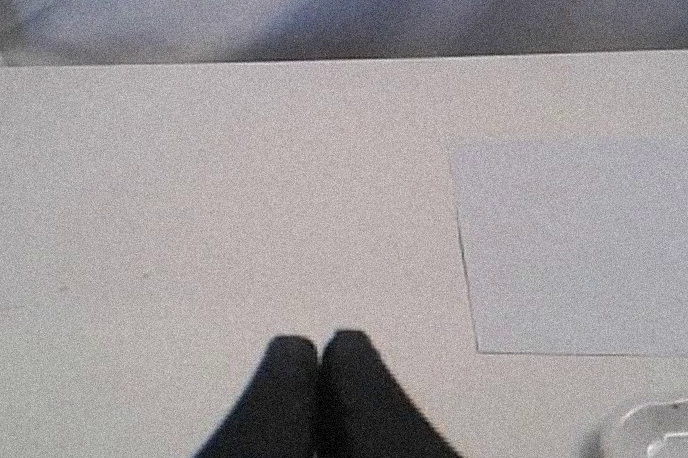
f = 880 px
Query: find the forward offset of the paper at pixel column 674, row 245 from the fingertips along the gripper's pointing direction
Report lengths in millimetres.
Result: 349 millimeters
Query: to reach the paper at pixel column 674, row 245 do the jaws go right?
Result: yes
